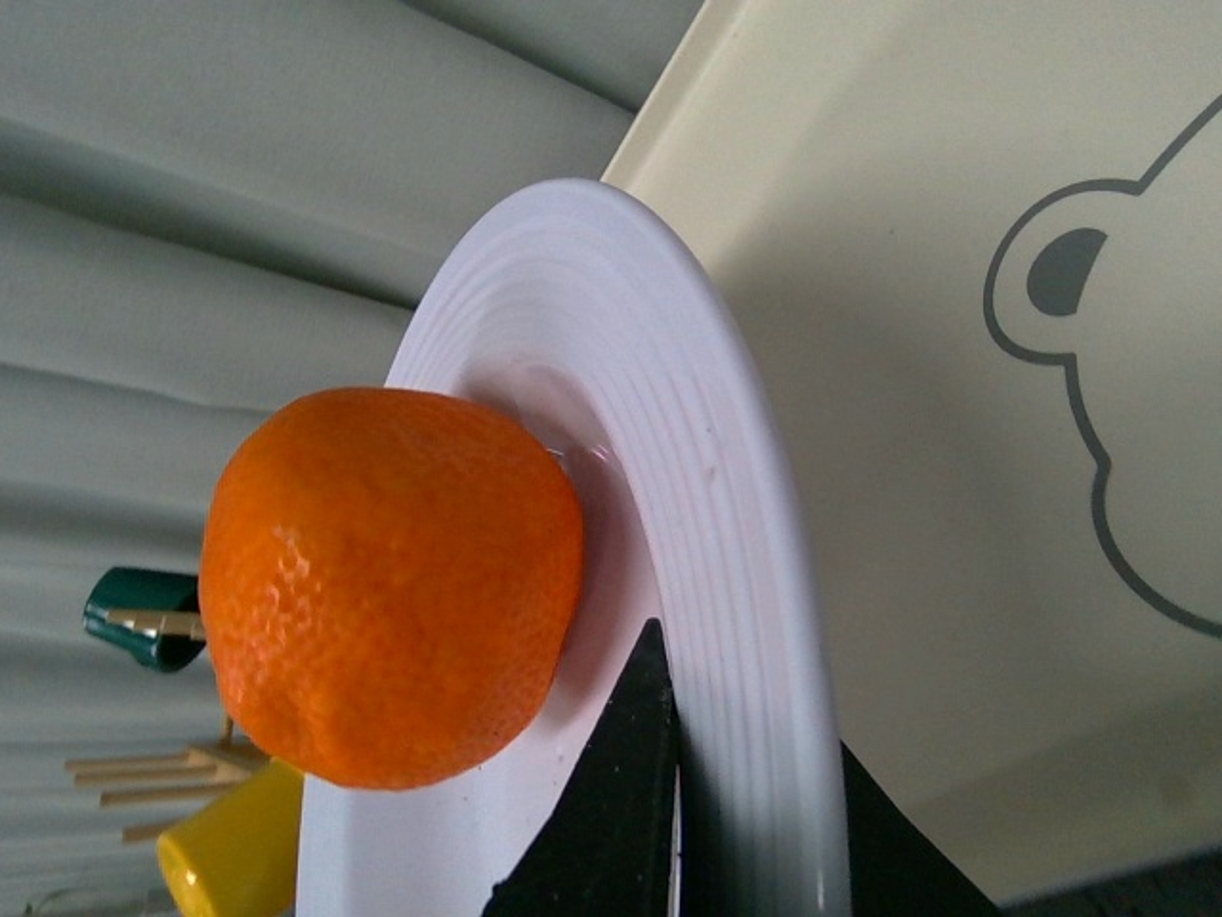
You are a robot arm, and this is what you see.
(1) Not the length, the width: how wide is the orange at 392,558?
a. 3.1 centimeters b. 6.2 centimeters
Solution: b.
(2) Distance of the orange at 392,558 from the lens?
a. 15.6 centimeters b. 11.0 centimeters
Solution: b.
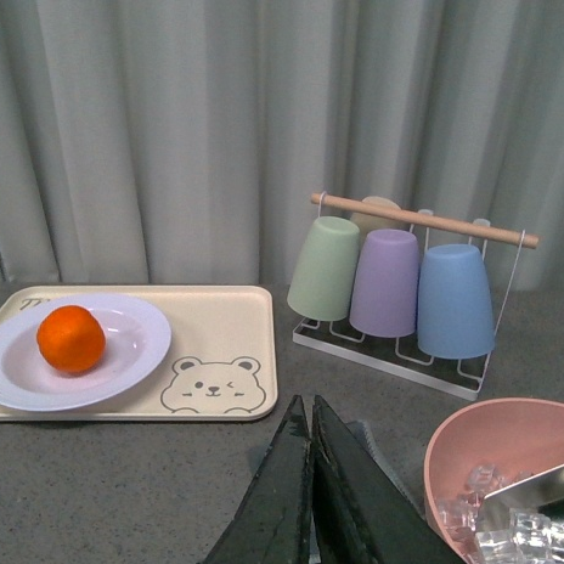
(3) Distance of the orange at 72,339 from the lens?
a. 25.3 centimeters b. 54.1 centimeters
Solution: b.
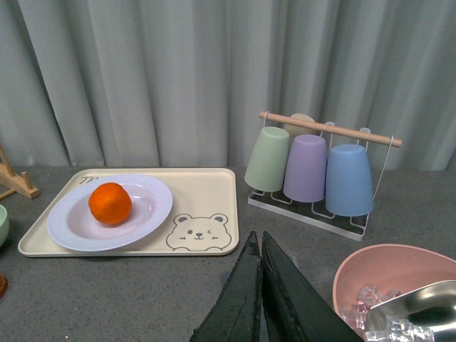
(4) Distance of the orange at 110,202 from the lens?
a. 30.1 centimeters b. 50.8 centimeters c. 85.5 centimeters d. 17.9 centimeters
Solution: b.
